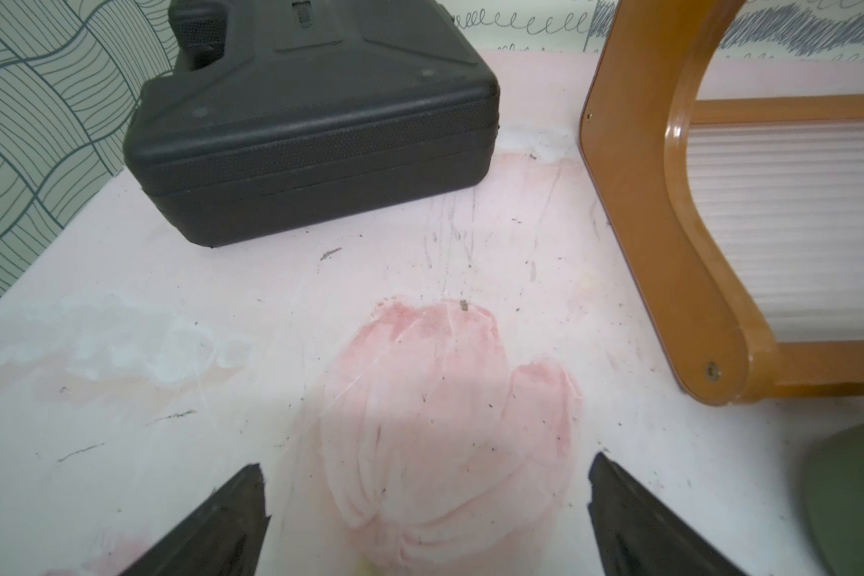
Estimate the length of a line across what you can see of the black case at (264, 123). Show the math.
True size ≈ 17.8 cm
Edge pixels: (131, 123), (497, 123)
Size in the image = 497 - 131 = 366 px
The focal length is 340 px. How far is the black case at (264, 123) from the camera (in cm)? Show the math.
Distance = focal length · true size / size in the image = 340 · 17.8 / 366 = 16.5 cm
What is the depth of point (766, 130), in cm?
23.0
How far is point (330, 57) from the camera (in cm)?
18.6
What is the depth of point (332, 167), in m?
0.177
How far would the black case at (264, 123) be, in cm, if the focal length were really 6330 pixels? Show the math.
Distance = focal length · true size / size in the image = 6330 · 17.8 / 366 = 307.9 cm
